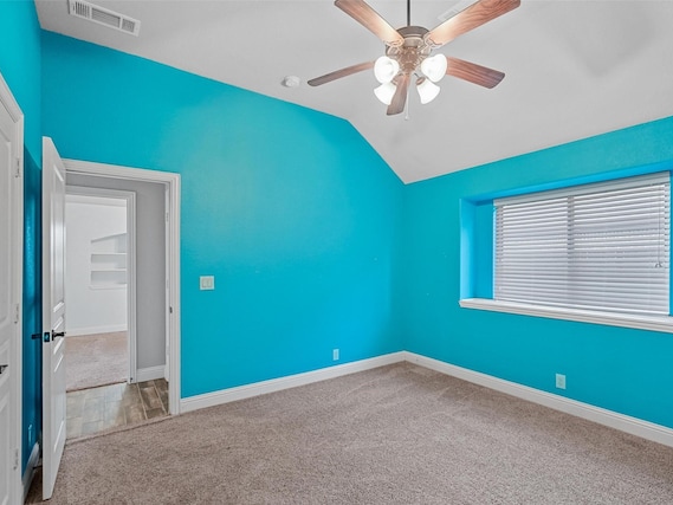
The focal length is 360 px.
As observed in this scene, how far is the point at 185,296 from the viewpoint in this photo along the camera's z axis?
3.19m

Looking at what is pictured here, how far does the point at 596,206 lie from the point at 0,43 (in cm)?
416

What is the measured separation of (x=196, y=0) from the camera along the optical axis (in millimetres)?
2339

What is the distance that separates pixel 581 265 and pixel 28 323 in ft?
14.1

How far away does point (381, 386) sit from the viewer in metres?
3.80

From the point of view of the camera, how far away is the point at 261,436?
9.03ft

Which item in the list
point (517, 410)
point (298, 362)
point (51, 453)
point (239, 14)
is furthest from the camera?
point (298, 362)

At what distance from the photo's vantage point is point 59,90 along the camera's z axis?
2.69 m

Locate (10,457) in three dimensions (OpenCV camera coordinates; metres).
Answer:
(-1.56, 0.98, 1.75)

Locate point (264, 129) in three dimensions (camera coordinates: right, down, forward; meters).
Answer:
(-0.72, -1.22, 3.61)

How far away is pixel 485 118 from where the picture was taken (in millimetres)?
3320

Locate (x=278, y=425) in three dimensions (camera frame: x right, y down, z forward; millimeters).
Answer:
(-469, 1400, 2943)

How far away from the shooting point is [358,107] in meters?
3.89

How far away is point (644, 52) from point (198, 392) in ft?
13.7

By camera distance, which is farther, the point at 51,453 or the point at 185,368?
the point at 185,368

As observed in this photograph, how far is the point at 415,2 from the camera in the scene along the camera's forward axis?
228 cm

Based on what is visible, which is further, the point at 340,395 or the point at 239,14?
the point at 340,395

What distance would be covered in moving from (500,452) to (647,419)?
1.21 m

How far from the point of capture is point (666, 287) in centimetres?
279

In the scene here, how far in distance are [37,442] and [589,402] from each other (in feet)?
13.6

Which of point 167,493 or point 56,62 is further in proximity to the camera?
point 56,62

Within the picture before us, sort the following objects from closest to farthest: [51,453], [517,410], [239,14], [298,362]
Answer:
[51,453], [239,14], [517,410], [298,362]

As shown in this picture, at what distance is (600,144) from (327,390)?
328 cm
